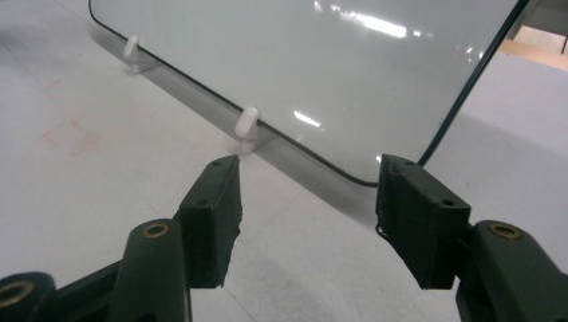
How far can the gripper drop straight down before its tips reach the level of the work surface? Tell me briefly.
I'd estimate 74 millimeters.
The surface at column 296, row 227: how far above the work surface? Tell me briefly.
It's 0 millimeters up.
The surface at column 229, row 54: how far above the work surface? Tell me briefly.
Its height is 52 millimeters.
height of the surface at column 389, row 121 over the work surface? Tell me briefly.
Its height is 58 millimeters.
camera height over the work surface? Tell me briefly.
It's 161 millimeters up.
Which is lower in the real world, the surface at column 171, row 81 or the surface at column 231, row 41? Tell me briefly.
The surface at column 171, row 81 is lower.
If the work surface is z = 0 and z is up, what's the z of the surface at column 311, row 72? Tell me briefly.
It's 62 millimeters up.
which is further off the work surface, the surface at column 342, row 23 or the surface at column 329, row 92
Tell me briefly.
It's the surface at column 342, row 23.
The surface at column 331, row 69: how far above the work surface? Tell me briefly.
It's 67 millimeters up.
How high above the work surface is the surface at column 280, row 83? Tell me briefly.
Its height is 51 millimeters.
